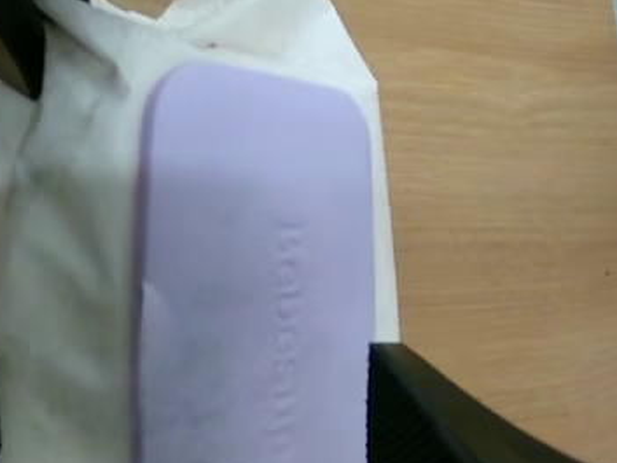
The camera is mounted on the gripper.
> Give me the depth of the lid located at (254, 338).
around 5.5 inches
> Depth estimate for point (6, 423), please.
around 5.1 inches
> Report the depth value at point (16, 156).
around 5.1 inches
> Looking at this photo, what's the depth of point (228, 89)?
around 5.3 inches
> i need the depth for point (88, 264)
around 4.9 inches
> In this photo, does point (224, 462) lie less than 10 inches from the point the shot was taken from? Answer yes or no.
yes
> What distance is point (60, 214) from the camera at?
around 4.9 inches
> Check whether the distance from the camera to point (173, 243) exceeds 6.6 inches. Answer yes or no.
no
